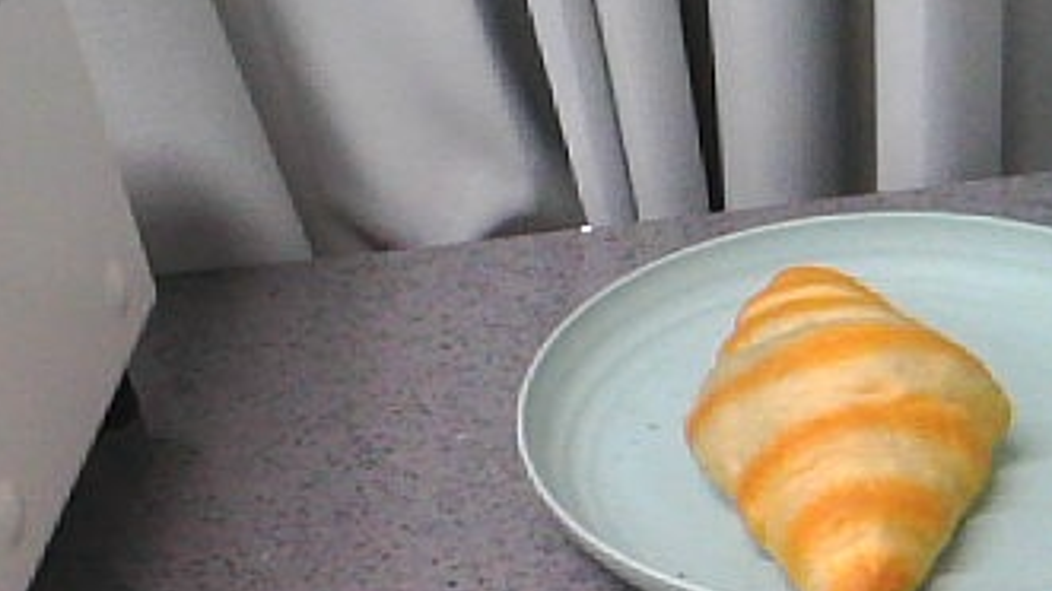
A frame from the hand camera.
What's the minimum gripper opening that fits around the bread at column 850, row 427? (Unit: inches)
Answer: About 3.1 inches
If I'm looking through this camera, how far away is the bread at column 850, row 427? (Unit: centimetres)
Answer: About 40.5 centimetres
